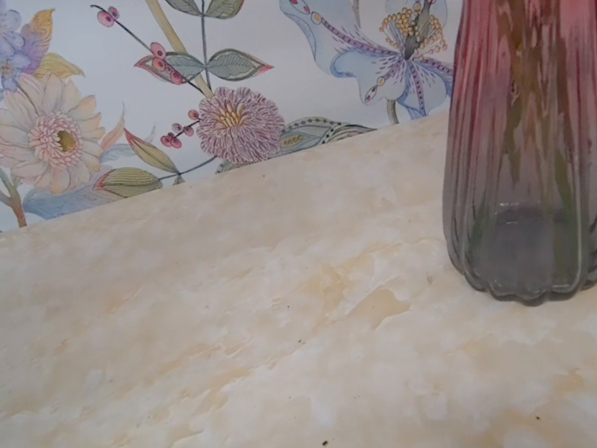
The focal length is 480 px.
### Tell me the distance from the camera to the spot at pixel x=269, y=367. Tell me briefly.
I'd estimate 311 mm.

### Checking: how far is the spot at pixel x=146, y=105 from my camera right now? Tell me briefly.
About 507 mm.

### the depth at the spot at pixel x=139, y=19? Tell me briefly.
The camera is 462 mm from the spot at pixel x=139, y=19.

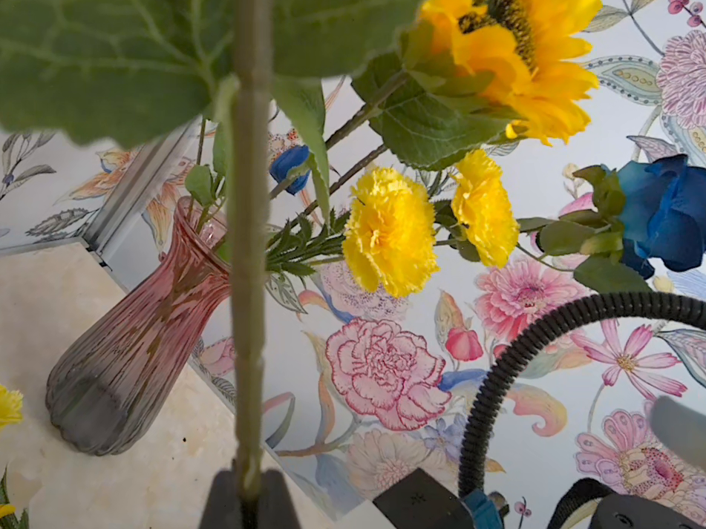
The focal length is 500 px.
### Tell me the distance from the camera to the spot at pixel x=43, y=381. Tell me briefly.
I'd estimate 431 mm.

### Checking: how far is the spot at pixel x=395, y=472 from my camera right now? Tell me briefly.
About 716 mm.

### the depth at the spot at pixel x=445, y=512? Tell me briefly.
The camera is 193 mm from the spot at pixel x=445, y=512.

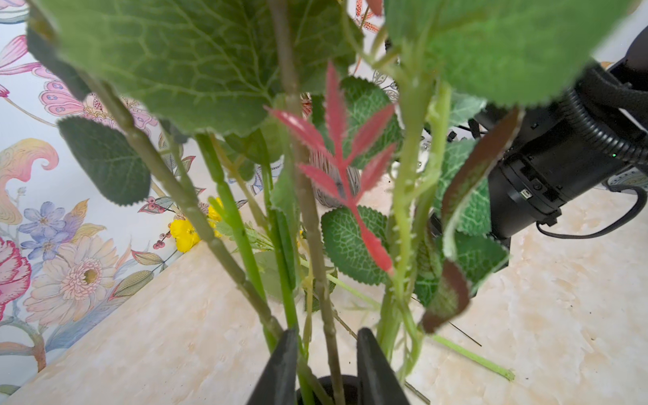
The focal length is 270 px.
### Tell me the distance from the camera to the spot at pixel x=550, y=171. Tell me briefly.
I'd estimate 193 mm.

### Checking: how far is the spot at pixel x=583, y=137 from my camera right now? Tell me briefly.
About 167 mm.

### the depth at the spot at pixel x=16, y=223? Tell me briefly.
The camera is 378 mm from the spot at pixel x=16, y=223.

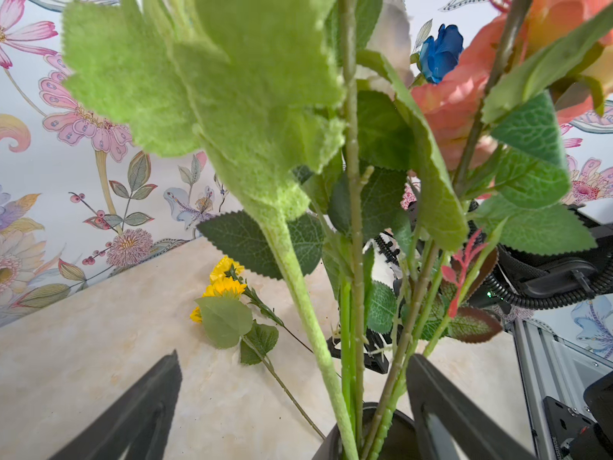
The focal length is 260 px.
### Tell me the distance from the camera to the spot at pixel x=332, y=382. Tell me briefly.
I'd estimate 128 mm.

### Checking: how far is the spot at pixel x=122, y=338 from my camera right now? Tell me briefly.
About 385 mm.

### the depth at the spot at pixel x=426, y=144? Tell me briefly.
The camera is 94 mm from the spot at pixel x=426, y=144.

